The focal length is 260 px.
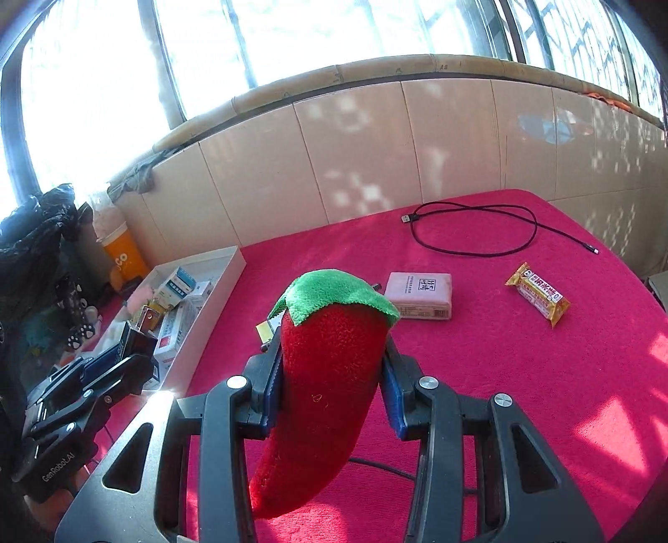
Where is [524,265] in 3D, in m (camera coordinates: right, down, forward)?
(0.232, -0.009, 0.244)

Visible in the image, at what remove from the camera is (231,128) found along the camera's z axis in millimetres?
400

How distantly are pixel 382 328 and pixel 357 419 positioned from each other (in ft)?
0.12

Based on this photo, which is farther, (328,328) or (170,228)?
(170,228)

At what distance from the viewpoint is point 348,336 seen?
8.9 cm

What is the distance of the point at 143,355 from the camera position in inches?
4.71

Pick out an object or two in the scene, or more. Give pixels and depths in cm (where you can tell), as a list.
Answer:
- red plush chili pepper (326, 396): 8.3 cm
- pink pack (419, 294): 25.5 cm
- black USB cable (480, 251)
- charger (136, 344): 11.9 cm
- tray (217, 301): 36.4 cm
- yellow snack bar (538, 294): 20.7 cm

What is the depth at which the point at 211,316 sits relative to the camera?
34.1 cm

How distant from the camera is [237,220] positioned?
0.51m

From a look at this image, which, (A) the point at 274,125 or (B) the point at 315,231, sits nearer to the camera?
(A) the point at 274,125

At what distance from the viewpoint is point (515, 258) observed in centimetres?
28.6

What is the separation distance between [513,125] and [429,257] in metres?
0.38

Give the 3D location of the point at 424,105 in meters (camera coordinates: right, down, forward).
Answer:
(0.171, -0.307, 0.376)

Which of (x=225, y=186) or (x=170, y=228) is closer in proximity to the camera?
(x=225, y=186)

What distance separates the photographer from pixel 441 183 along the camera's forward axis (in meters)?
0.46

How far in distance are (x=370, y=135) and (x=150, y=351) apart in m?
0.45

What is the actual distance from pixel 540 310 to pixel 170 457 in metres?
0.32

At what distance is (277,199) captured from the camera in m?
0.48
